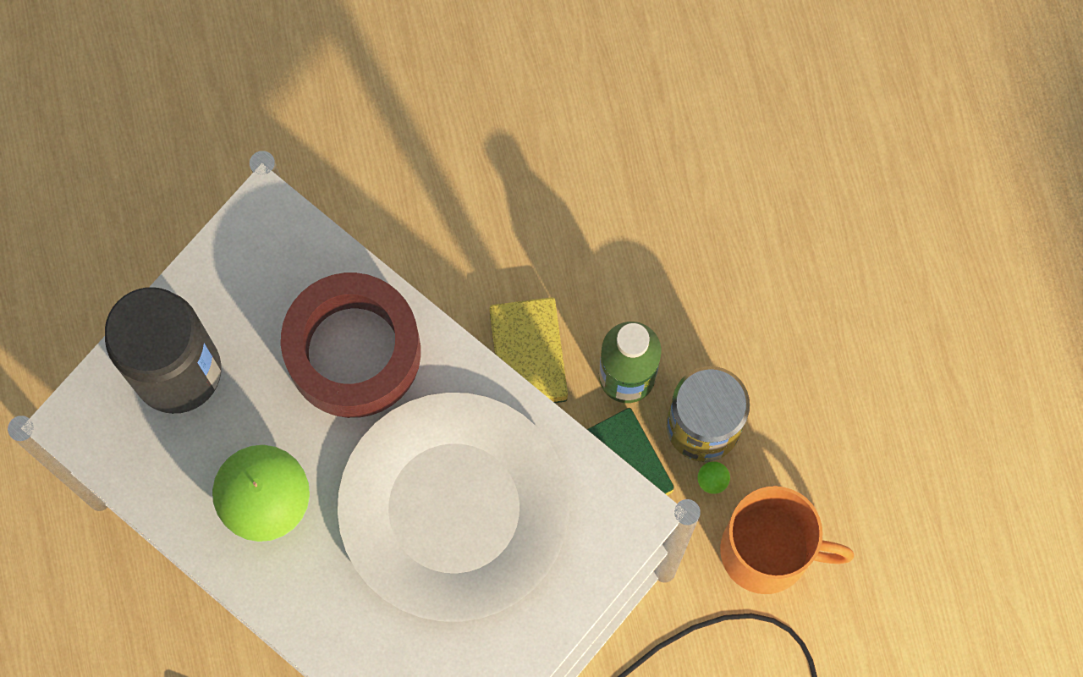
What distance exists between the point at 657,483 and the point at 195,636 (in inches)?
18.67

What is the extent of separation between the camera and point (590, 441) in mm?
1954

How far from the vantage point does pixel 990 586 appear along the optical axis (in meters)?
2.289

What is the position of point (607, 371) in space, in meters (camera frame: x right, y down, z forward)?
(0.064, 0.031, 2.238)

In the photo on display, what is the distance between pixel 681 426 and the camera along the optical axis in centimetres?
221.7

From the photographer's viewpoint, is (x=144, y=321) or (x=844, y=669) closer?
(x=144, y=321)

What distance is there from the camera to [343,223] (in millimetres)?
2374

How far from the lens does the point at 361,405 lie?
75.43 inches

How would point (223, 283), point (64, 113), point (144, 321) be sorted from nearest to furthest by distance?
point (144, 321)
point (223, 283)
point (64, 113)

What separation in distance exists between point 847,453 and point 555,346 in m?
0.308

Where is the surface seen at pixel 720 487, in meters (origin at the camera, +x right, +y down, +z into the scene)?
(0.175, 0.146, 2.286)

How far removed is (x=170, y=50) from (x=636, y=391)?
607 millimetres

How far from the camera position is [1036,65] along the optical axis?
2.414 meters

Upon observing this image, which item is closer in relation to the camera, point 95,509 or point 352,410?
point 352,410

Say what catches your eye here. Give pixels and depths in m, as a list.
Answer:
- plate [453, 507]: 1.937 m
- ball [713, 477]: 2.281 m

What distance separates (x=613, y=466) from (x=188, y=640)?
0.552 meters

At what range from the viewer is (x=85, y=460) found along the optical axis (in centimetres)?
195.0

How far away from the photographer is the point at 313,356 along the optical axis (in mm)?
1971
